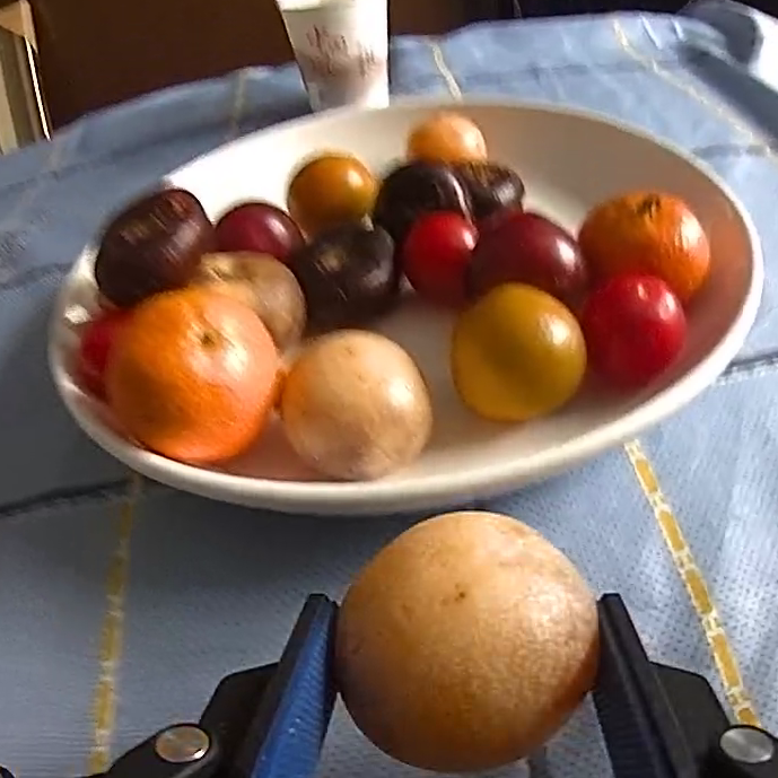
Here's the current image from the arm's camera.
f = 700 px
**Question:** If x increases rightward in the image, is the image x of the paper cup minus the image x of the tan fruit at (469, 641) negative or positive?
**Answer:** Negative

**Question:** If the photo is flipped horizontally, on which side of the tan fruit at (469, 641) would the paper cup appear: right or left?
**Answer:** Right

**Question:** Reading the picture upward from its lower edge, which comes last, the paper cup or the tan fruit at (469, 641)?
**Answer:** The paper cup

